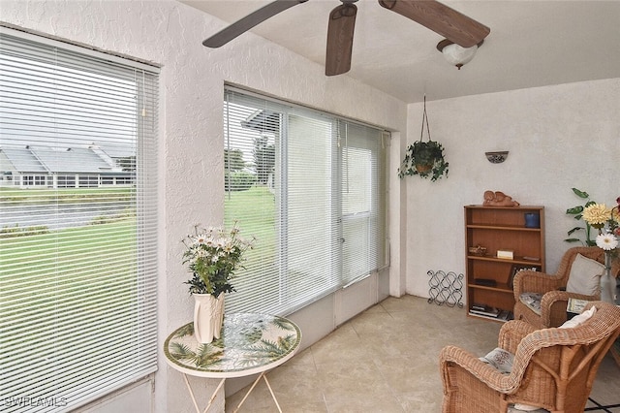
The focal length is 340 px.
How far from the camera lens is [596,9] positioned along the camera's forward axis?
6.72 feet

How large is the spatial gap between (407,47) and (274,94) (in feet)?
3.55

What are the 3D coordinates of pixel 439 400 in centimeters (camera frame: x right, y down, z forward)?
(89, 134, 235)

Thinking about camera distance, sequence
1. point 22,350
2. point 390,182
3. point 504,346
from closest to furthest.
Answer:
1. point 22,350
2. point 504,346
3. point 390,182

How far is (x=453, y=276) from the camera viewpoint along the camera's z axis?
4.34 metres

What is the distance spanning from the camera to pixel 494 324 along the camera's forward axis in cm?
368

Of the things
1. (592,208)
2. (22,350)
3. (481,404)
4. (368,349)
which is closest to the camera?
(22,350)

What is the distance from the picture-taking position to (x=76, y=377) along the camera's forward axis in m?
1.62

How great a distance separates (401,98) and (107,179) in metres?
3.51

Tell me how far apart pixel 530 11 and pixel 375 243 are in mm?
2693

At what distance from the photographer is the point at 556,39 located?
2482mm

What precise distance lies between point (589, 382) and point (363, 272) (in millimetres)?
2351

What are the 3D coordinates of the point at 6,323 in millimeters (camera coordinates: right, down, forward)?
(-1271, 489, 1427)

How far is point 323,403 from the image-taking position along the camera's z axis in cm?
233

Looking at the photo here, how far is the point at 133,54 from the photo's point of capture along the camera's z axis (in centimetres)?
175

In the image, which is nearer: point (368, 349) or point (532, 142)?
point (368, 349)

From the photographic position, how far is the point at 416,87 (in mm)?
3742

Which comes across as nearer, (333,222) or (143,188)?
(143,188)

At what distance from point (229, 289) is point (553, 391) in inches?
64.7

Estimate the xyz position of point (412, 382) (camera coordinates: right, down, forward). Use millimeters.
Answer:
(776, 1335, 2588)

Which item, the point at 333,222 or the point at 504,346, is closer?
the point at 504,346

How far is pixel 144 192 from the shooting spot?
1886 millimetres

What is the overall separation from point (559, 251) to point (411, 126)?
2229 millimetres
